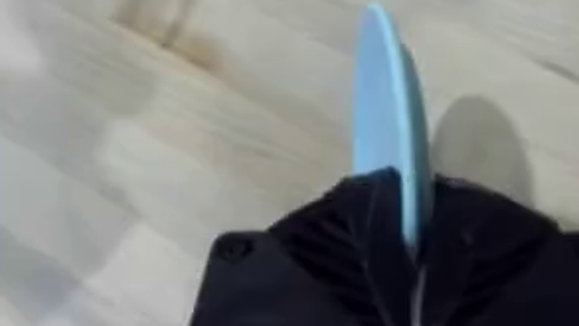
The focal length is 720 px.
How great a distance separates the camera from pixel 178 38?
43.7cm

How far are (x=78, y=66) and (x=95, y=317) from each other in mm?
148

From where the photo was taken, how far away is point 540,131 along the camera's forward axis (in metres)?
0.360

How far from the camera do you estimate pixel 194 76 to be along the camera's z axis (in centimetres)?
43.1

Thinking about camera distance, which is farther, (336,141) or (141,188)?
(141,188)

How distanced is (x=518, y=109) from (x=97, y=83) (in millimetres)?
247

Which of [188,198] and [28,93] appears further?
[28,93]

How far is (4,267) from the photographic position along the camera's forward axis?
0.455 m

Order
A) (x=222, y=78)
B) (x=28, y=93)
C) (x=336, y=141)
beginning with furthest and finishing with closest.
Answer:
(x=28, y=93) > (x=222, y=78) > (x=336, y=141)

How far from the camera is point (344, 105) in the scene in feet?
1.305

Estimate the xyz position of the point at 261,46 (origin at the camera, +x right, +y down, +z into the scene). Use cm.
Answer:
(-1.5, -6.7, 41.9)

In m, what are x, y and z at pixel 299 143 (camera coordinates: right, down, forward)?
(0.006, -0.011, 0.404)

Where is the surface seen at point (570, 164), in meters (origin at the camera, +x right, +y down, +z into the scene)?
(0.143, 0.001, 0.354)

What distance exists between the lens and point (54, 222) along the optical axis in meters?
0.448

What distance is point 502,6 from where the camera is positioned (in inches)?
14.72

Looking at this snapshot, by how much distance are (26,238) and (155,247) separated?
3.21 inches

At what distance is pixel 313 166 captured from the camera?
40.0cm

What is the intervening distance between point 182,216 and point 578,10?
9.61 inches

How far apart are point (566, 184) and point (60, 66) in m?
0.305

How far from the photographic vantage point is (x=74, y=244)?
442mm

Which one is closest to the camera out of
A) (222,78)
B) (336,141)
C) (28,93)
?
(336,141)

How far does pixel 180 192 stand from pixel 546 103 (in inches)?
8.21
